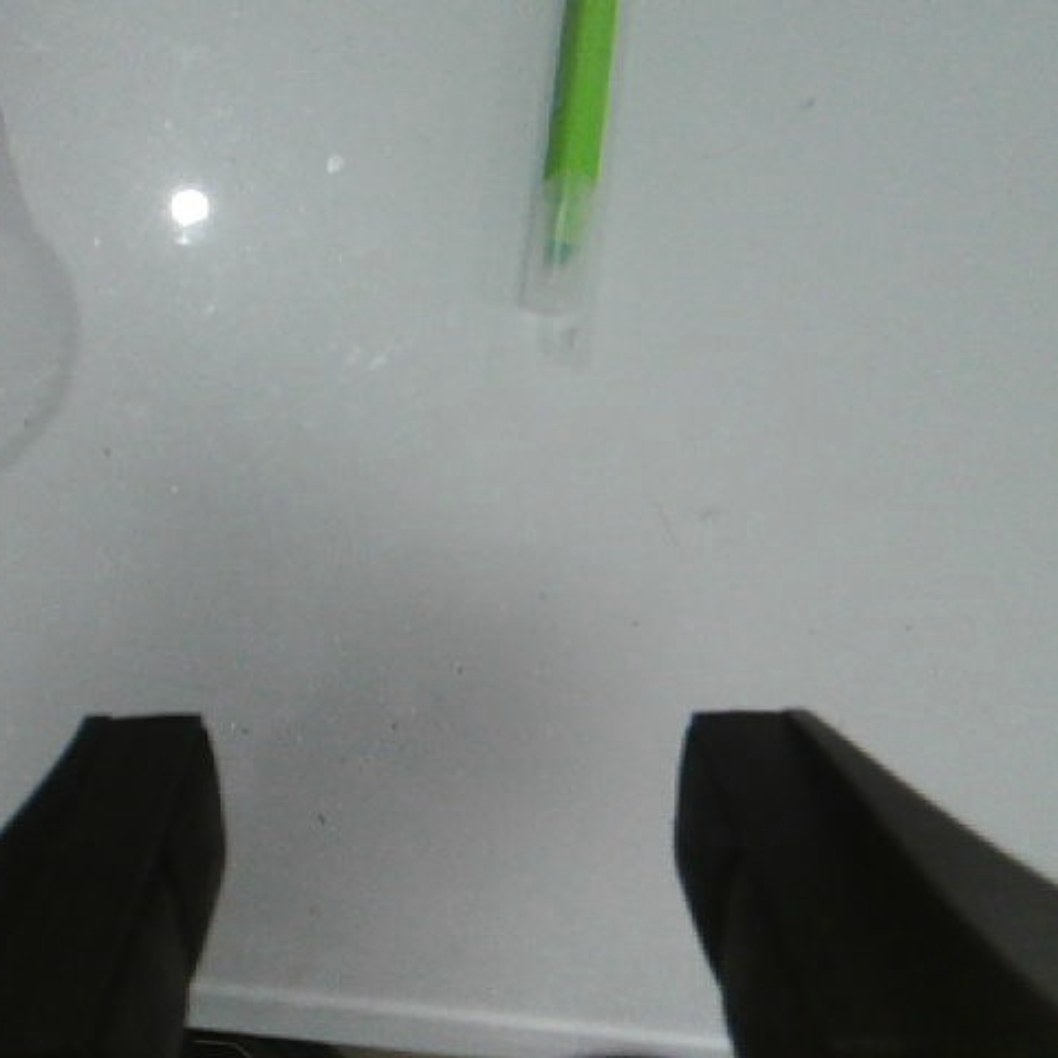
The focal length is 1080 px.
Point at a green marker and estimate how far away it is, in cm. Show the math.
Pixel: (554, 285)
Edges: (546, 153), (601, 160)
Span in pixels = sqrt((601 - 546)**2 + (160 - 153)**2) = 55 px
True span ~ 1.6 cm
Depth = focal length * true span / span in pixels = 1080 * 1.6 / 55 = 31.4 cm
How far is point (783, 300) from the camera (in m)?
0.314
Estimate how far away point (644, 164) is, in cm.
32.6
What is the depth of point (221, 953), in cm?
26.3
